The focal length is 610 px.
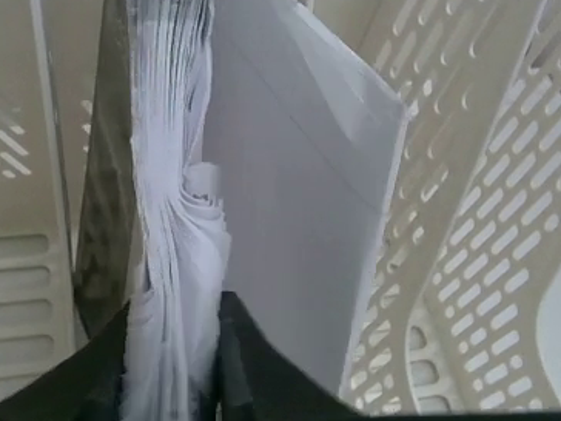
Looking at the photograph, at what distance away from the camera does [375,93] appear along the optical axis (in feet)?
0.465

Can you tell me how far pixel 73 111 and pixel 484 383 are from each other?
0.919 feet

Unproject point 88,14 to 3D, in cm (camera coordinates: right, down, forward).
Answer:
(-8.2, -8.4, 25.5)

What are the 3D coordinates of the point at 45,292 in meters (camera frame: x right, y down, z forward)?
(-0.147, 0.051, 0.366)

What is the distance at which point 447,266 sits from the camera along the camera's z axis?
0.404m

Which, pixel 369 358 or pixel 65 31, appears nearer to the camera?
pixel 65 31

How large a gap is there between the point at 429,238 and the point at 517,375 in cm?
11.9

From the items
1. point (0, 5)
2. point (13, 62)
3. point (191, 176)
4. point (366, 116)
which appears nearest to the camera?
point (191, 176)

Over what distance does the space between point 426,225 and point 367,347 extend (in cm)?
9.4

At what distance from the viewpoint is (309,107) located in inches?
5.85

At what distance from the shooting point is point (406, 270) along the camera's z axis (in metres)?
0.301

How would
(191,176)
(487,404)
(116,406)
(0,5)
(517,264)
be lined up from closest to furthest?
(116,406), (191,176), (0,5), (517,264), (487,404)

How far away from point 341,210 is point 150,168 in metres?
0.055

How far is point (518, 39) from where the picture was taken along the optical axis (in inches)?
8.75

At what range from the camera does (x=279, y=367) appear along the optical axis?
0.317 ft

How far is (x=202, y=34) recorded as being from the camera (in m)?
0.118

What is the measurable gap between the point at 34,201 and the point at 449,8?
25.8 centimetres

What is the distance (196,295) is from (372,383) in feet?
0.851

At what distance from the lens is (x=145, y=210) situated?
0.108m

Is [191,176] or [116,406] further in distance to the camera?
[191,176]

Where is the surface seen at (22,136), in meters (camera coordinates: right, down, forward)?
(-0.141, -0.041, 0.320)

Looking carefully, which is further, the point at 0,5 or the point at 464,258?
the point at 464,258

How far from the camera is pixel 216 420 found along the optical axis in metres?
0.107
